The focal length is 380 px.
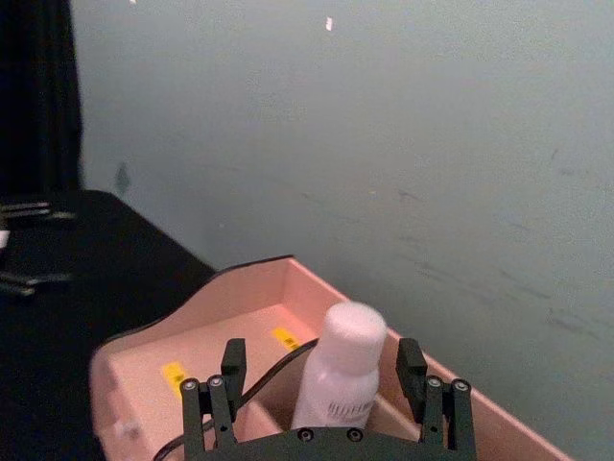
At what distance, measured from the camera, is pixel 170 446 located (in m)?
0.221

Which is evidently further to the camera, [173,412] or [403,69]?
[403,69]

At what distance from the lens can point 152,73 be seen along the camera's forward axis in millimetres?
637

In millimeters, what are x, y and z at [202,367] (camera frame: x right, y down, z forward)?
(-81, 109, 300)

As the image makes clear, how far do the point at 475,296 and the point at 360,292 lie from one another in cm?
12.6

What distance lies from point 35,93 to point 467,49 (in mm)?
886

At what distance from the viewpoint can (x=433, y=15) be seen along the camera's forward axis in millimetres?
316

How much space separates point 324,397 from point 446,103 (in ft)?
0.840

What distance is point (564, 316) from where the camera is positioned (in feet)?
0.958

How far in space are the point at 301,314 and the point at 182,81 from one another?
41.8 cm

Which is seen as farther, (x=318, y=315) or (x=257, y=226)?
(x=257, y=226)

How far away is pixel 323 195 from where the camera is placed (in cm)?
43.2

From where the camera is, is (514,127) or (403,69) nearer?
(514,127)

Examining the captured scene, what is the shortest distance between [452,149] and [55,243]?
1.949ft

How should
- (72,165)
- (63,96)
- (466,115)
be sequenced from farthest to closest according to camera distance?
(72,165) → (63,96) → (466,115)

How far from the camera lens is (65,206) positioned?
72.4cm

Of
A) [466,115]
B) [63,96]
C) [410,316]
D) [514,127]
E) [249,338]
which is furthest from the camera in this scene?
[63,96]

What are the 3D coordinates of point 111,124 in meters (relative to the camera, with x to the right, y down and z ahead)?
(-0.399, -0.220, 0.776)

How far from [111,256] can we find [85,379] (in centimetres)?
25.8

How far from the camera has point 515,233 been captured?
305 mm

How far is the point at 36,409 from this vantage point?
33.1 centimetres

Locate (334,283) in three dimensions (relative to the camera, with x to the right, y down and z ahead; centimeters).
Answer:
(3.5, 6.3, 44.6)

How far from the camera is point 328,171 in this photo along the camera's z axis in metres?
0.422
